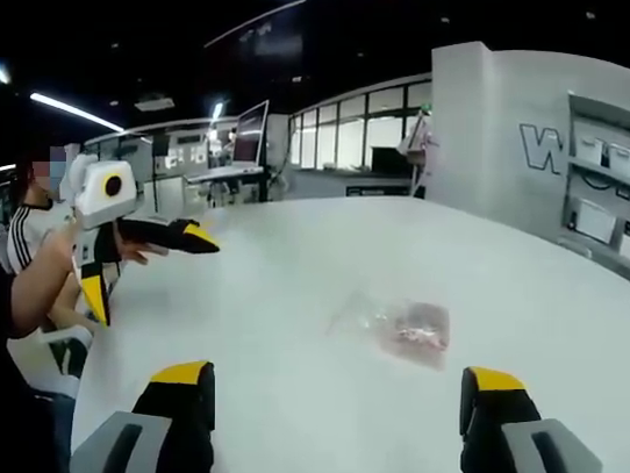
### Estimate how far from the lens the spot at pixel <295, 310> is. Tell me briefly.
Roughly 275 millimetres from the viewpoint.

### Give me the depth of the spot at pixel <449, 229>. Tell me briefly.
The camera is 653 millimetres from the spot at pixel <449, 229>.

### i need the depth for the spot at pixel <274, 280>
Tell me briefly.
About 347 millimetres from the camera.

